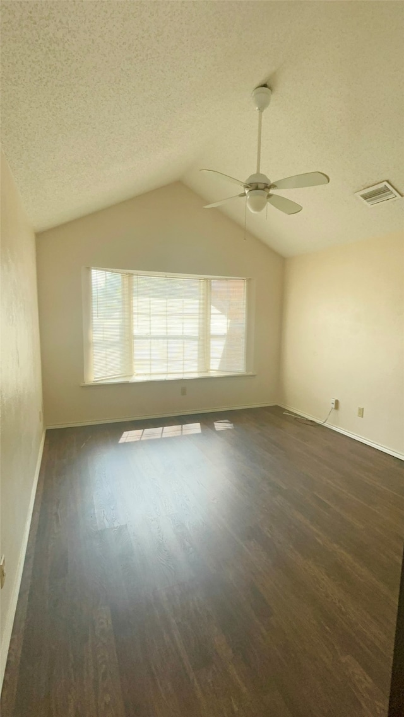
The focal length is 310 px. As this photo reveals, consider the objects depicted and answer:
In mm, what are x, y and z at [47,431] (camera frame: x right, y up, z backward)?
(-1884, -898, -3834)

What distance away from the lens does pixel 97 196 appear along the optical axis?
3.19 m

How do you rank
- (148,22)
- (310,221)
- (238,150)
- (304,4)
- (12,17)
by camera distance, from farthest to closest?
(310,221), (238,150), (304,4), (148,22), (12,17)

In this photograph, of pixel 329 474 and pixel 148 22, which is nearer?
pixel 148 22

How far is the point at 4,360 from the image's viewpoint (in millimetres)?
1579

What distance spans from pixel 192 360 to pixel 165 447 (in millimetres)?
1595

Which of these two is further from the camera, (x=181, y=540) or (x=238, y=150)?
(x=238, y=150)

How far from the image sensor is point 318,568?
182 centimetres

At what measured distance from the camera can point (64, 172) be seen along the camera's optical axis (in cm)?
225

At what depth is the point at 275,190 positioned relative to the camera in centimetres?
348

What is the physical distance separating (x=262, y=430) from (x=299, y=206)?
2.66 meters

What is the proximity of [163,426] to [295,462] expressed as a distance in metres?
1.74

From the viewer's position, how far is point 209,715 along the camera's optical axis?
1138 millimetres

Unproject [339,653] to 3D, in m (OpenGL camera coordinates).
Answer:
(0.60, -1.28, -1.36)

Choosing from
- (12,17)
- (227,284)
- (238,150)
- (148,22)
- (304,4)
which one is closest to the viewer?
(12,17)

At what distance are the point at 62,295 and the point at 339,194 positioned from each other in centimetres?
322

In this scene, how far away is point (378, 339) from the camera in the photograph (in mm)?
3484

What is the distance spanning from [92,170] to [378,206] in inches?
103

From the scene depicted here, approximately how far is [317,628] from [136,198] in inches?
173

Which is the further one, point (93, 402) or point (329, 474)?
point (93, 402)

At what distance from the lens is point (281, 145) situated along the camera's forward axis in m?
2.76

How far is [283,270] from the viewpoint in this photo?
5.01m

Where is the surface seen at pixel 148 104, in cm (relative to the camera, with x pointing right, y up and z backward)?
(-32, 155, -191)
